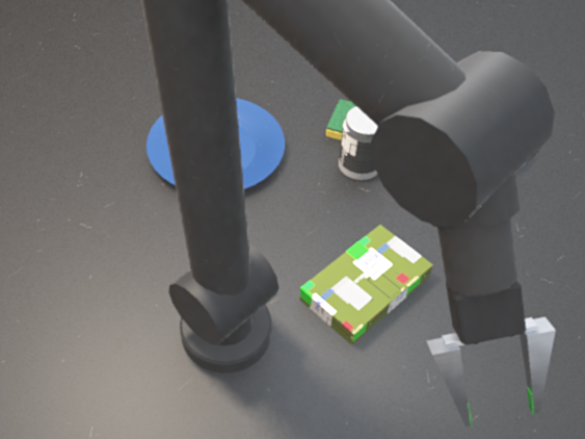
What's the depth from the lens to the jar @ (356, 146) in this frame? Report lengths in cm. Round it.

132

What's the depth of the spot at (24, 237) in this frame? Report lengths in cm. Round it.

127

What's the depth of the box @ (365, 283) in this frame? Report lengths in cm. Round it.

120

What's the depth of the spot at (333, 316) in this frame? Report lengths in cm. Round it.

116

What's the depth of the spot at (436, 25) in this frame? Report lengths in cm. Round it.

171

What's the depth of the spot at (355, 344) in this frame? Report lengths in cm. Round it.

116

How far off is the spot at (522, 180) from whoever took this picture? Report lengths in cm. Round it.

141

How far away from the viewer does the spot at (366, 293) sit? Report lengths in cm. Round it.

118

